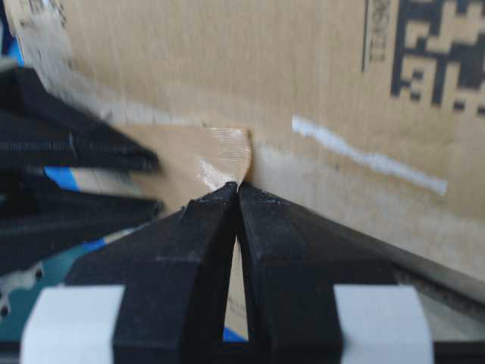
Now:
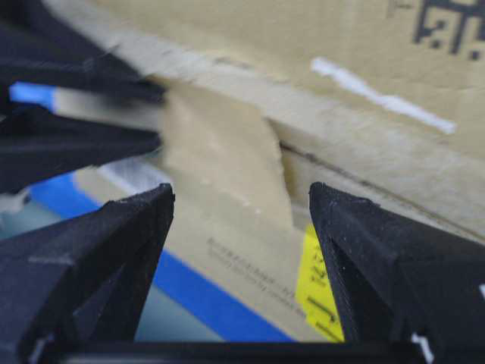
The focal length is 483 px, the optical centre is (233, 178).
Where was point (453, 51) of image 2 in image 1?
[435, 103]
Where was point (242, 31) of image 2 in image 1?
[222, 92]
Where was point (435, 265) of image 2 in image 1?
on the gripper
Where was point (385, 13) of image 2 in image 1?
[357, 66]
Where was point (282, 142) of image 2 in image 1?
hidden
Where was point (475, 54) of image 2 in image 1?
[459, 105]
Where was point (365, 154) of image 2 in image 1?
[357, 217]
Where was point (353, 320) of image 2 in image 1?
on the gripper
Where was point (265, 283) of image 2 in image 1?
hidden
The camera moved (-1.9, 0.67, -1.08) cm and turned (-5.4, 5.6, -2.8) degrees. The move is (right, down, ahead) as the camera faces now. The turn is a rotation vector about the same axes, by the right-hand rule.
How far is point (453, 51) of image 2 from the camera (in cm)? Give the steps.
Match in image 1: (435, 103)
Lens distortion: small
With the camera's turn undone = (435, 103) rotated by (5.4, -5.6, 2.8) degrees = (389, 68)
Shift in x = 389 - 453 = -64 px
Pixels from centre = 389 - 233 = 156 px
Depth = (focal length * move right - pixels from centre * move ahead) / shift = (483 * (-1.9) - 156 * (-1.08)) / (-64) = (-917.7 - (-168.48)) / (-64) = -749.22 / (-64) = 11.7 cm
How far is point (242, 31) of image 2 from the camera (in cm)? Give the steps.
Match in image 1: (222, 92)
Lens distortion: small
With the camera's turn undone = (222, 92) rotated by (5.4, -5.6, 2.8) degrees = (179, 42)
Shift in x = 179 - 242 = -63 px
Pixels from centre = 179 - 233 = -54 px
Depth = (focal length * move right - pixels from centre * move ahead) / shift = (483 * (-1.9) - (-54) * (-1.08)) / (-63) = (-917.7 - 58.32) / (-63) = -976.02 / (-63) = 15.5 cm
